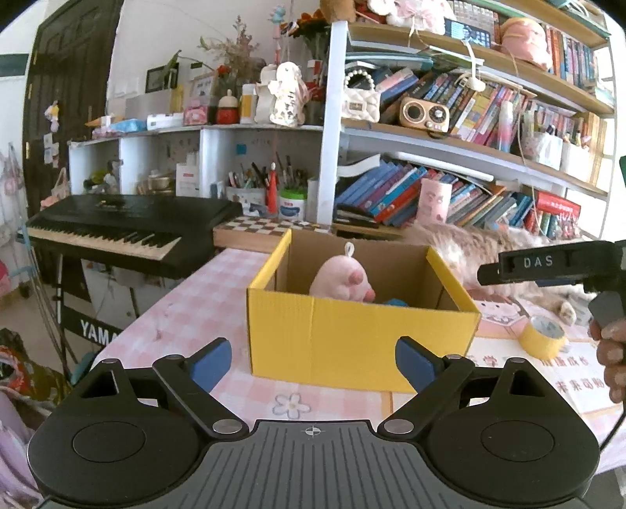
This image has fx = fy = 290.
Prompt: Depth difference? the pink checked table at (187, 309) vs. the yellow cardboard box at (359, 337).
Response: ~14.4 cm.

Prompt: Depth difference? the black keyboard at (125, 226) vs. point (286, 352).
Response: ~39.3 cm.

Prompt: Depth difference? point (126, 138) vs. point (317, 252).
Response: ~38.4 cm.

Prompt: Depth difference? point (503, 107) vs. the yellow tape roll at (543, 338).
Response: ~25.0 cm.

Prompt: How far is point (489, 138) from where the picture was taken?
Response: ~66.6 cm.

